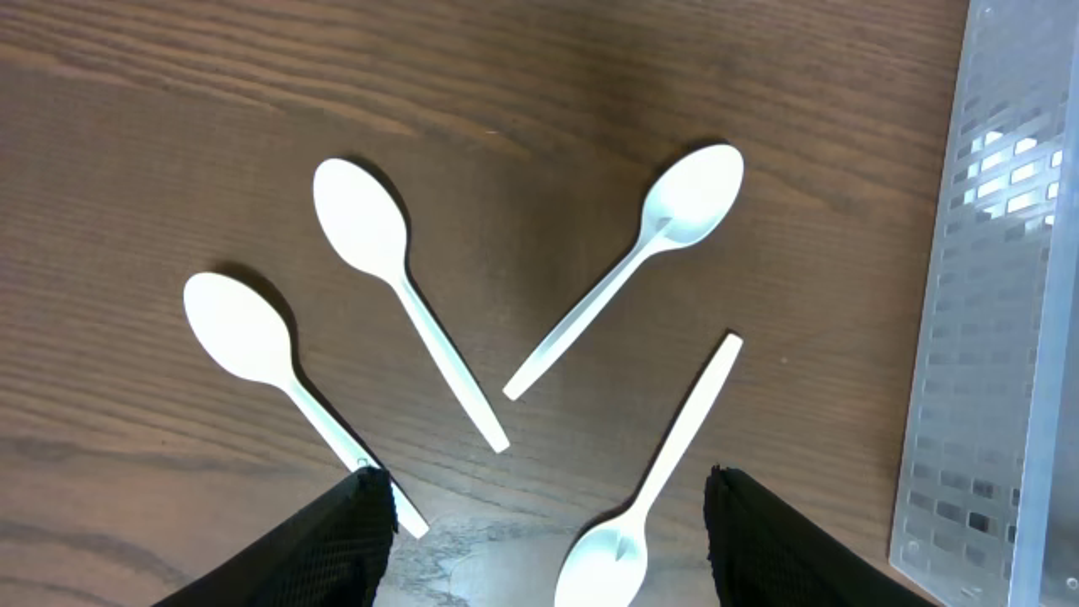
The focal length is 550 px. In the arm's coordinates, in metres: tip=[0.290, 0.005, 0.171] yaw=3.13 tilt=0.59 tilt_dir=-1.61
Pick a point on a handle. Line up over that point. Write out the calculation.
Handle: pixel (447, 359)
Going straight down, the gripper lands at: (533, 419)
Gap right in the image ≈ -0.044 m
Gap up in the image ≈ 0.028 m
Image right, in the arm's axes = (cos(yaw), sin(yaw)) = (cos(3.13), sin(3.13)) = (-1.000, 0.012)
Image up, in the arm's axes = (-sin(yaw), cos(yaw)) = (-0.012, -1.000)
Move = gap right × image right + gap up × image up = -0.044 × (-1.000, 0.012) + 0.028 × (-0.012, -1.000) = (0.044, -0.029) m
Goal = tip + move = (0.290, 0.005) + (0.044, -0.029) = (0.334, -0.024) m
Distance to move = √(0.044² + (-0.029)²) = 0.053 m
Lined up before moving (within 0.02 m)? 0.053 ≥ 0.02, so no
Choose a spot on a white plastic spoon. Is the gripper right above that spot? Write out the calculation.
White plastic spoon: pixel (361, 220)
Going straight down, the gripper lands at: (533, 419)
Gap right in the image ≈ -0.088 m
Gap up in the image ≈ 0.098 m
Image right, in the arm's axes = (cos(yaw), sin(yaw)) = (cos(3.13), sin(3.13)) = (-1.000, 0.012)
Image up, in the arm's axes = (-sin(yaw), cos(yaw)) = (-0.012, -1.000)
Move = gap right × image right + gap up × image up = -0.088 × (-1.000, 0.012) + 0.098 × (-0.012, -1.000) = (0.087, -0.099) m
Goal = tip + move = (0.290, 0.005) + (0.087, -0.099) = (0.377, -0.094) m
Distance to move = √(0.087² + (-0.099)²) = 0.132 m
Lined up (within 0.02 m)? 0.132 ≥ 0.02, so no
